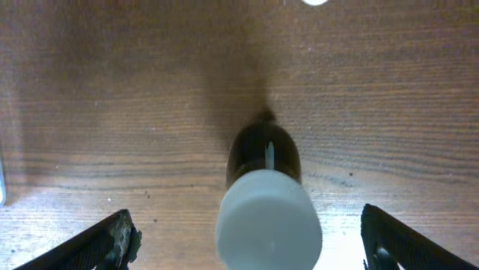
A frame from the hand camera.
**Question:** Is 0.019 metres more than the distance from the fingertips to the Calamol bottle? True or false?
**Answer:** false

